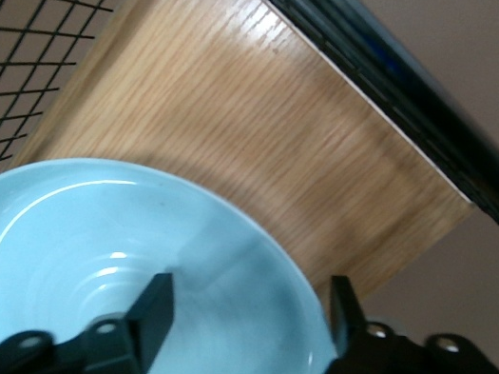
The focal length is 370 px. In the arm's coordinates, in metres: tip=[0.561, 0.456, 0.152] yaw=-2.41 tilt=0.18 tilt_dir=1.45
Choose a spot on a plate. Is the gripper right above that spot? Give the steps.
Plate: pixel (76, 244)
Spot straight below the gripper: (253, 292)
Gap right in the picture ≈ -0.074 m
Gap up in the picture ≈ 0.025 m
Picture right, in the arm's axes = (cos(yaw), sin(yaw)) = (cos(-2.41), sin(-2.41)) = (-0.744, -0.668)
Picture up, in the arm's axes = (-sin(yaw), cos(yaw)) = (0.668, -0.744)
Move = gap right × picture right + gap up × picture up = -0.074 × (-0.744, -0.668) + 0.025 × (0.668, -0.744) = (0.072, 0.031) m
Target = tip + move = (0.561, 0.456) + (0.072, 0.031) = (0.633, 0.487) m
Distance to move = √(0.072² + 0.031²) = 0.078 m
Lined up (within 0.02 m)? 0.078 ≥ 0.02, so no
